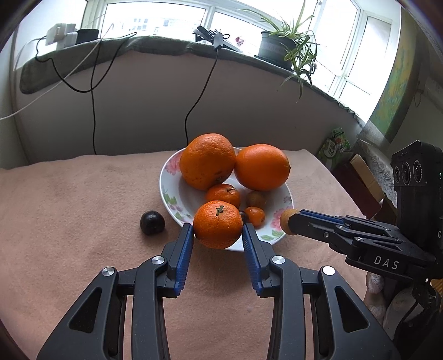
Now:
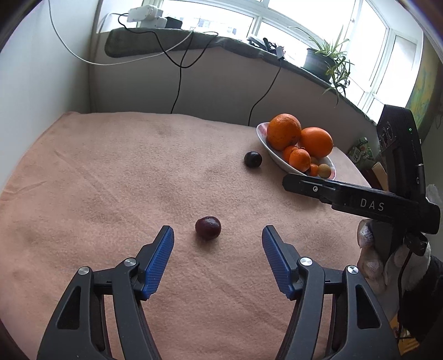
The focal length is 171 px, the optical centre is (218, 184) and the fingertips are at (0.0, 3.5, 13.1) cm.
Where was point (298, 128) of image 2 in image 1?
[225, 155]
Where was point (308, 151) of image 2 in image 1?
[248, 186]
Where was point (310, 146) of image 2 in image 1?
[251, 177]
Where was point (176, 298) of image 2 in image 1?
out of view
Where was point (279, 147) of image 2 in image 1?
[200, 187]
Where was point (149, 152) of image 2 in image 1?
[42, 229]
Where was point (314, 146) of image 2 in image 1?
[258, 176]
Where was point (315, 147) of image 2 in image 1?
[259, 176]
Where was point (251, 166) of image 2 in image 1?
[150, 234]
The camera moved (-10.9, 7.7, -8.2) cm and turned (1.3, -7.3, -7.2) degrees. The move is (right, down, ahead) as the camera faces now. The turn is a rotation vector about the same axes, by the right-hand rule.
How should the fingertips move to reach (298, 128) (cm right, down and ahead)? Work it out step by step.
In image 1: (225, 155)
Lens distortion: too large to triangulate
Estimated depth ≈ 27.6 cm
Right of the camera ≈ 14.6 cm
Down from the camera ≈ -10.3 cm
From the fingertips = (right, down, depth) − fingertips = (14.6, -10.3, 27.6) − (0.0, 3.5, 13.1) = (14.6, -13.8, 14.5) cm
Between the fingers? no
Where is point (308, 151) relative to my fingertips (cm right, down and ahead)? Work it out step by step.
In image 1: (248, 186)
Lens distortion: too large to triangulate
Estimated depth ≈ 29.5 cm
Right of the camera ≈ 17.6 cm
Down from the camera ≈ -6.4 cm
From the fingertips = (right, down, depth) − fingertips = (17.6, -6.4, 29.5) − (0.0, 3.5, 13.1) = (17.6, -9.9, 16.4) cm
Between the fingers? no
